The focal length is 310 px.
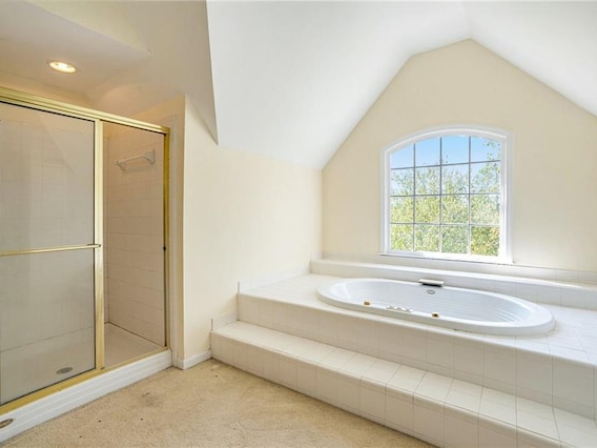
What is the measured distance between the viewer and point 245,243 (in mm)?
2836

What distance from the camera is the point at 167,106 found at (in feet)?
7.98

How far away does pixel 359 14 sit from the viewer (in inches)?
90.3

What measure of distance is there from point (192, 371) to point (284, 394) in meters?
0.75

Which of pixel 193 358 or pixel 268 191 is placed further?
pixel 268 191

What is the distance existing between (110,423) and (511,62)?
4087 millimetres

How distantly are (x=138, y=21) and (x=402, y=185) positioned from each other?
284 centimetres

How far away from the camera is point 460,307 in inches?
108

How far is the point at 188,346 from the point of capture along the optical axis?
2.35 meters

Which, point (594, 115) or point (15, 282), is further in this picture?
point (594, 115)

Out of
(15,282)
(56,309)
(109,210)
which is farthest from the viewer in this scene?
(109,210)

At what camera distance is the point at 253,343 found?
2.29 m

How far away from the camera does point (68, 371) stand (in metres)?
2.02

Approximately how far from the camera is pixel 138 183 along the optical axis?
2726 millimetres

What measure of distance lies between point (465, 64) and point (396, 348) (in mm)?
2758

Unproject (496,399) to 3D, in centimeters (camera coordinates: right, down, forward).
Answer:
(104, 92, 162)

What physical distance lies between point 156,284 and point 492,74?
11.8 ft

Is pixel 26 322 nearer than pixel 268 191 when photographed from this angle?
Yes

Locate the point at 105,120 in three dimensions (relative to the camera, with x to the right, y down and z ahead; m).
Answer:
(-1.32, -0.71, 2.08)

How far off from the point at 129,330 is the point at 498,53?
419cm

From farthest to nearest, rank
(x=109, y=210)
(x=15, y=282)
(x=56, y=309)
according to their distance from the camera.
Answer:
(x=109, y=210) → (x=56, y=309) → (x=15, y=282)

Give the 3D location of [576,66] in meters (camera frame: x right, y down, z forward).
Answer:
(1.84, -1.04, 2.05)

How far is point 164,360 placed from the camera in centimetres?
234
